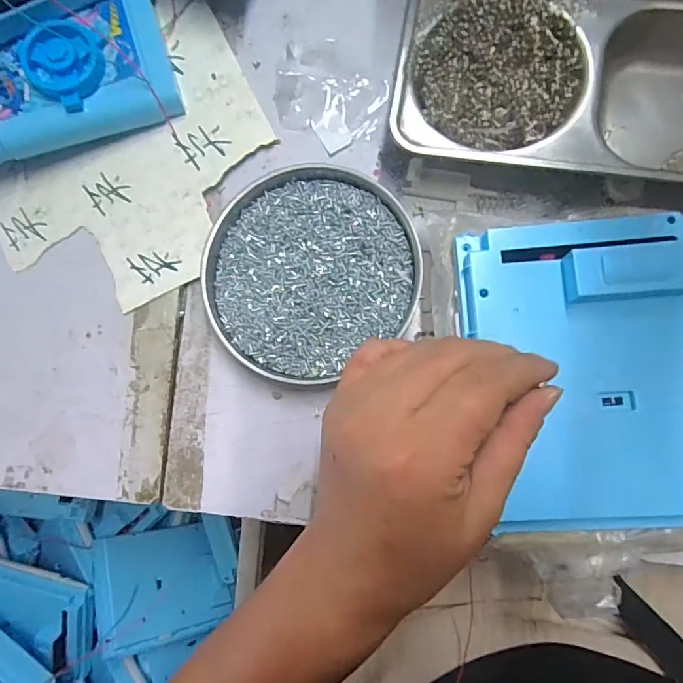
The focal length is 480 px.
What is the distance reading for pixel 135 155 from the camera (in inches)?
13.52

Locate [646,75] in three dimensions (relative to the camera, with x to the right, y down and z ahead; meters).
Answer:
(0.195, -0.170, 0.309)

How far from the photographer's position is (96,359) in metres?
0.334

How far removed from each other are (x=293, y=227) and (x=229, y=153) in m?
0.073

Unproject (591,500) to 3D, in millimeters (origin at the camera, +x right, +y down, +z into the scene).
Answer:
(123, 78, 238)

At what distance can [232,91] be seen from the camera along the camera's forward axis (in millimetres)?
339

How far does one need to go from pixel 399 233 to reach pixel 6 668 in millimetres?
665

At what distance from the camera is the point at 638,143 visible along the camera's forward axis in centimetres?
30.5

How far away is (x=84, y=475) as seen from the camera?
0.331 metres

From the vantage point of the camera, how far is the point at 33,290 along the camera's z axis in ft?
1.130

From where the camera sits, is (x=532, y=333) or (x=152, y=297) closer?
(x=532, y=333)

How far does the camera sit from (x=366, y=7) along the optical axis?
341mm

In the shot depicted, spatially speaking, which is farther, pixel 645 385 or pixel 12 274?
pixel 12 274

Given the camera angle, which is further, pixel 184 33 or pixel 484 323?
pixel 184 33

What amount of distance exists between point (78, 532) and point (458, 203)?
587 mm

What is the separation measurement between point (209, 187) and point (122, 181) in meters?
0.065

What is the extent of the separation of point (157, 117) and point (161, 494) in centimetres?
25.6

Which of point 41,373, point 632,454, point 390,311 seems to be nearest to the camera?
point 632,454

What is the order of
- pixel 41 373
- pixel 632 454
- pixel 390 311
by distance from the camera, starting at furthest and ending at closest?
pixel 41 373, pixel 390 311, pixel 632 454

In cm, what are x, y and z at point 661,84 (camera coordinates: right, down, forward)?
(20.3, -16.3, 30.7)

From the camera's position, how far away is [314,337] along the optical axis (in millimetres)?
311

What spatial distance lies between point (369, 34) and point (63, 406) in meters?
0.336

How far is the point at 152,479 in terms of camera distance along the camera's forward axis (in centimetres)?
31.8
